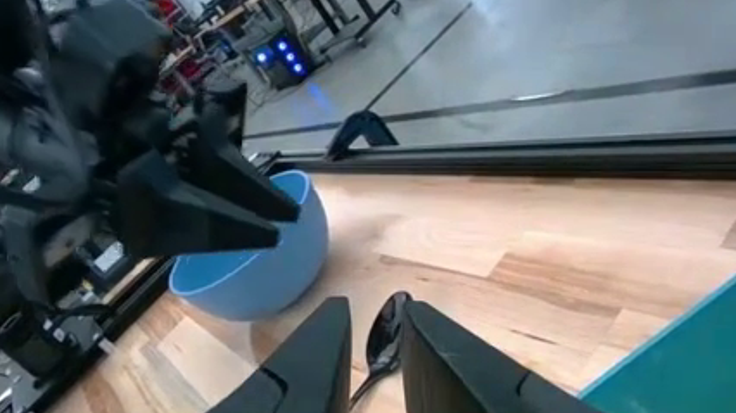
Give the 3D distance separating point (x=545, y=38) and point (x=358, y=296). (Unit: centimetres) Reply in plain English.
The 3D distance between point (x=545, y=38) and point (x=358, y=296) comes to 279.2 cm.

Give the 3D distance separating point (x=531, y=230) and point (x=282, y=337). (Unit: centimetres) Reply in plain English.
The 3D distance between point (x=531, y=230) and point (x=282, y=337) comes to 20.7 cm.

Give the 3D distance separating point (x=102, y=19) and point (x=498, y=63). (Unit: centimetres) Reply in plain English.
The 3D distance between point (x=102, y=19) and point (x=498, y=63) comes to 292.5 cm.

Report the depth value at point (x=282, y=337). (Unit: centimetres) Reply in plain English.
From the lens, point (x=282, y=337) is about 44.3 cm away.

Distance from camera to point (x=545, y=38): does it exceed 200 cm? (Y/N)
Y.

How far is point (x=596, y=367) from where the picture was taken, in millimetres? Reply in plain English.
The z-distance from the camera to point (x=596, y=367) is 270 mm.

